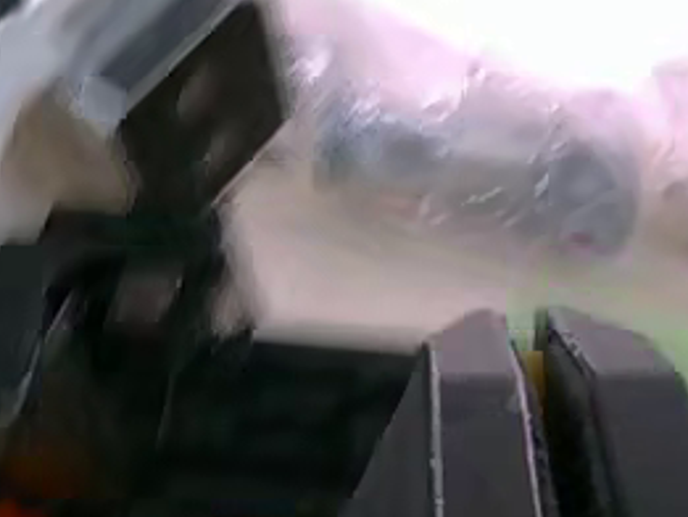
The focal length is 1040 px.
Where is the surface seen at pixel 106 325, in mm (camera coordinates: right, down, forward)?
(-34, 10, 150)

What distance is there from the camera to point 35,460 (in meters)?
0.129

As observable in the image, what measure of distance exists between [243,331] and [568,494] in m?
0.099

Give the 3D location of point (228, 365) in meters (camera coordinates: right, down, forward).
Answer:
(-0.017, 0.016, 0.156)

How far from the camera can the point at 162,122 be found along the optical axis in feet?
0.552

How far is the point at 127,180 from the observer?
0.556 ft

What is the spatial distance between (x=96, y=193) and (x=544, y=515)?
122mm

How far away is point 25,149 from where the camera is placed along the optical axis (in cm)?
15.9

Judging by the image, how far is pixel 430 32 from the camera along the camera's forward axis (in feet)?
1.874

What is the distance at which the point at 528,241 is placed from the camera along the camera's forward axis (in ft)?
1.664

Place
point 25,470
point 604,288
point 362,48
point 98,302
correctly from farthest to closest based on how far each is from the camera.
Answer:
point 362,48
point 604,288
point 98,302
point 25,470

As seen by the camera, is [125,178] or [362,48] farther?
[362,48]

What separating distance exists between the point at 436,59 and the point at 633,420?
500 millimetres

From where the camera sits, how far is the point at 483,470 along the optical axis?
68 millimetres

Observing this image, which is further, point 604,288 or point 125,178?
point 604,288

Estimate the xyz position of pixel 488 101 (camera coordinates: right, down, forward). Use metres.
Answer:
(0.073, -0.079, 0.522)

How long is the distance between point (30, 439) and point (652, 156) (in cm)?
42.7

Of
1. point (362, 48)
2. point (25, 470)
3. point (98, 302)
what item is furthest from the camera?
point (362, 48)

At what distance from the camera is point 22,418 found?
12.5 centimetres

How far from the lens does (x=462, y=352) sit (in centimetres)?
8.4

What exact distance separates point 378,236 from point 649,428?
45.0 cm
